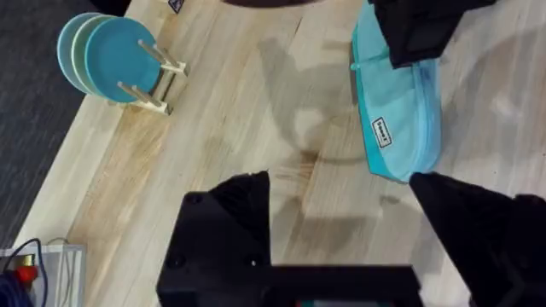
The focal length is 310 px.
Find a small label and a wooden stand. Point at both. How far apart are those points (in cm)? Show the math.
Small label: pixel (384, 137), depth ≈ 34.9 cm
Wooden stand: pixel (171, 65), depth ≈ 47.1 cm
Offset across the image ≈ 30.1 cm
Depth offset = 47.1 − 34.9 = 12.2 cm
Total distance = √(offset across the image² + depth offset²) = √(30.1² + 12.2²) = 32.5 cm
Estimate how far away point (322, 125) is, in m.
0.414
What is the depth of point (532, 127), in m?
0.355
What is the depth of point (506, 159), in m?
0.353
